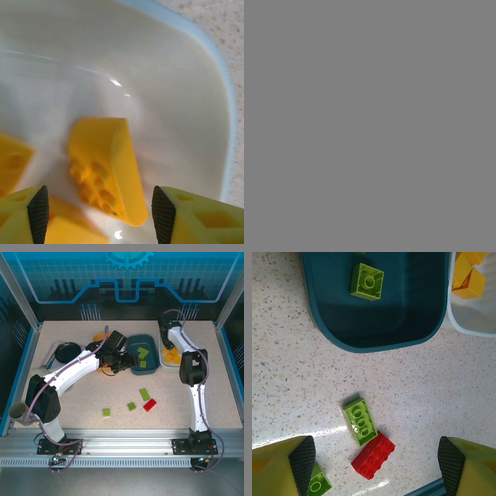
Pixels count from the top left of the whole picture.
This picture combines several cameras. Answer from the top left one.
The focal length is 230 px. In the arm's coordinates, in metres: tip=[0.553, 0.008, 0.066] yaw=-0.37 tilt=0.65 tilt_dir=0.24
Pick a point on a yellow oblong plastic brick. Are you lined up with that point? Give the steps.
Yellow oblong plastic brick: pixel (105, 169)
Going straight down, the gripper lands at: (59, 167)
Error right in the image: about 0.011 m
Error up in the image: about 0.005 m
Image right, in the arm's axes = (cos(yaw), sin(yaw)) = (cos(-0.37), sin(-0.37)) = (0.932, -0.362)
Image up, in the arm's axes = (-sin(yaw), cos(yaw)) = (0.362, 0.932)
Move = error right * image right + error up * image up = 0.011 * (0.932, -0.362) + 0.005 * (0.362, 0.932) = (0.012, 0.001) m
Goal = tip + move = (0.553, 0.008) + (0.012, 0.001) = (0.565, 0.009) m
Length of the move = sqrt(0.012^2 + 0.001^2) = 0.012 m
Lined up (within 0.02 m)? 0.012 < 0.02, so yes
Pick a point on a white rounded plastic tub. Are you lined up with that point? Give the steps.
White rounded plastic tub: pixel (211, 89)
Going straight down, the gripper lands at: (59, 167)
Error right in the image: about 0.054 m
Error up in the image: about 0.043 m
Image right, in the arm's axes = (cos(yaw), sin(yaw)) = (cos(-0.37), sin(-0.37)) = (0.932, -0.362)
Image up, in the arm's axes = (-sin(yaw), cos(yaw)) = (0.362, 0.932)
Move = error right * image right + error up * image up = 0.054 * (0.932, -0.362) + 0.043 * (0.362, 0.932) = (0.066, 0.021) m
Goal = tip + move = (0.553, 0.008) + (0.066, 0.021) = (0.619, 0.029) m
Length of the move = sqrt(0.066^2 + 0.021^2) = 0.069 m
Lined up (within 0.02 m)? 0.069 >= 0.02, so no
